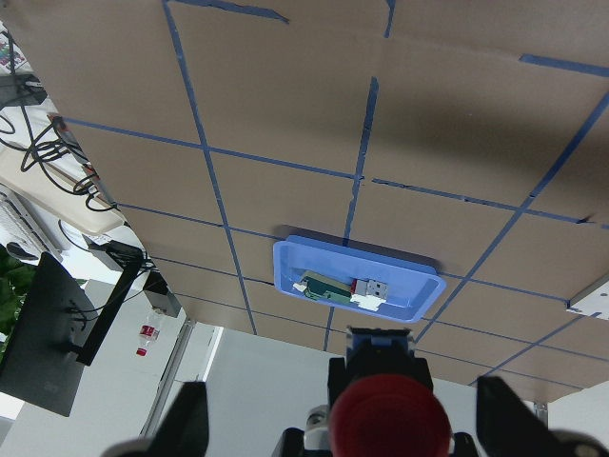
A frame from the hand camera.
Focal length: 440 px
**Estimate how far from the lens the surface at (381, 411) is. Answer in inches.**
5.7 in.

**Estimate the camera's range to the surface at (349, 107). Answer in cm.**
That's 54.7 cm.

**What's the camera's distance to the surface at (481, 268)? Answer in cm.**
I'd say 79.7 cm.

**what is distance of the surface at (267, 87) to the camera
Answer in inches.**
The surface at (267, 87) sits about 21.7 in away.

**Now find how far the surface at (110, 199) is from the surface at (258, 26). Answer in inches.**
Roughly 23.0 in.

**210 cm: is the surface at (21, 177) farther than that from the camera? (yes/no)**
No

